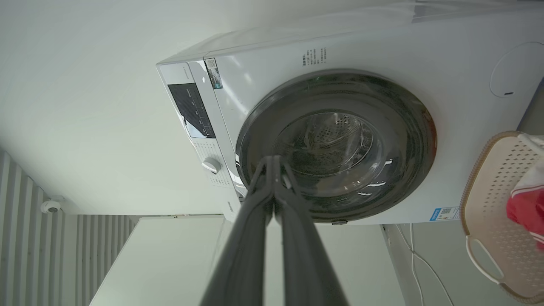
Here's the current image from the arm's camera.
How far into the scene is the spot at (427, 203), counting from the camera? 0.634 metres
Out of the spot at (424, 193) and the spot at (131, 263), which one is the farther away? the spot at (131, 263)
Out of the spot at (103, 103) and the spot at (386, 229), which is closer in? the spot at (103, 103)
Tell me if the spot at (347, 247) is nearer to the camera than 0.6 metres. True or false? false
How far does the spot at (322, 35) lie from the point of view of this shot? 0.396 metres
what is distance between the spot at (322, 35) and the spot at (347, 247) 1.374 metres
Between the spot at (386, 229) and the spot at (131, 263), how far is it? 1.857 metres
